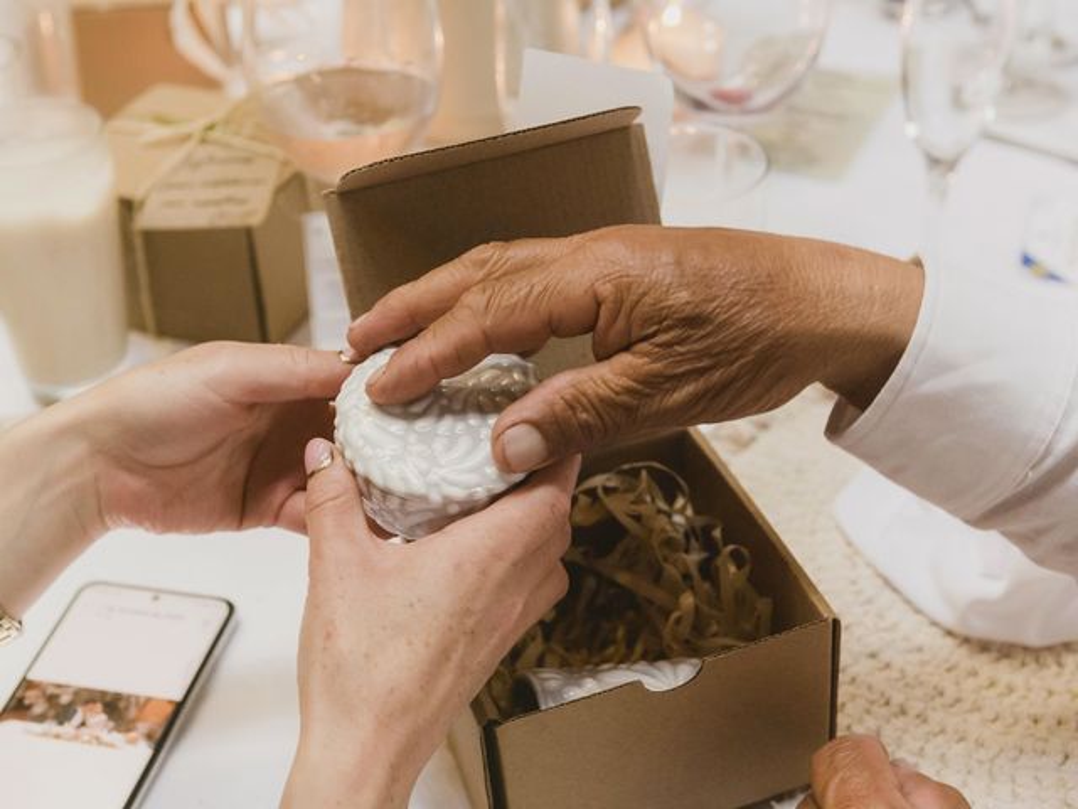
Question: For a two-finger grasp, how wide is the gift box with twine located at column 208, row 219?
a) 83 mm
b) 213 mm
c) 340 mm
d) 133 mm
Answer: a

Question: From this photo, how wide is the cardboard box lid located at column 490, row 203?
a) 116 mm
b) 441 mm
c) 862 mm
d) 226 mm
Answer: a

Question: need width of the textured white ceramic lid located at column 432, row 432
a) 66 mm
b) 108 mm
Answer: a

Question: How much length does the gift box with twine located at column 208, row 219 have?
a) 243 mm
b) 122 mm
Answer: b

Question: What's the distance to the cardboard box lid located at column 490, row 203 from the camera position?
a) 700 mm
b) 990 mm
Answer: a

